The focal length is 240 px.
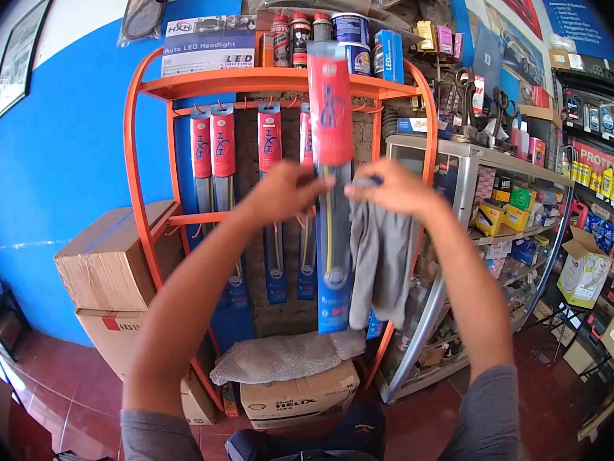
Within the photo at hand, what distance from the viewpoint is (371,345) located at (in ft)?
3.244

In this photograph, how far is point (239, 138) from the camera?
2.262 feet

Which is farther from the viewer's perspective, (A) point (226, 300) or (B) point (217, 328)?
(B) point (217, 328)

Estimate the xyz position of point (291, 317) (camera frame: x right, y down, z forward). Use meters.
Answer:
(-0.071, 0.398, 1.027)

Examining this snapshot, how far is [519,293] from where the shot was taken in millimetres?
857

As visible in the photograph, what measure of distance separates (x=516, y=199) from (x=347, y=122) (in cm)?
82.8

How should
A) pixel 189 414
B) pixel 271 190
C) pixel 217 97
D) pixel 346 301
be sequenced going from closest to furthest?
pixel 271 190 → pixel 346 301 → pixel 217 97 → pixel 189 414

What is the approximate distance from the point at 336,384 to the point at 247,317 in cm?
48.5

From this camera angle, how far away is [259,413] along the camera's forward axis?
644 millimetres

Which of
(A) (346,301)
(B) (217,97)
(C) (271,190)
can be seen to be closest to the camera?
(C) (271,190)

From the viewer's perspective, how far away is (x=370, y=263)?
39.9cm

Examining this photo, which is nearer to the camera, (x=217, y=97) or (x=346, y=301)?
(x=346, y=301)

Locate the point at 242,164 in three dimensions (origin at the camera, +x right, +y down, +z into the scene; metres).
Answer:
(-0.202, -0.208, 0.708)

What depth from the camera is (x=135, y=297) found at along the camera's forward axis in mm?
411

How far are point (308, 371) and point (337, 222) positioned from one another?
1.812 feet

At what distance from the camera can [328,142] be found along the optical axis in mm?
343

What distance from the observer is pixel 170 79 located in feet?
1.190

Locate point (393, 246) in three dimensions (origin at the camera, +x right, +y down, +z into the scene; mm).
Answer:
(148, 28, 383)

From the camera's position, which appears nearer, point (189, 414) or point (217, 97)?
point (217, 97)

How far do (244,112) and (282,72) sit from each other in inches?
10.10

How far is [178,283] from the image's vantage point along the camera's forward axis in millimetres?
223

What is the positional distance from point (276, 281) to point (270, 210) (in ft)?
1.933

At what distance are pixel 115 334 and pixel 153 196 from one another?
46.5cm
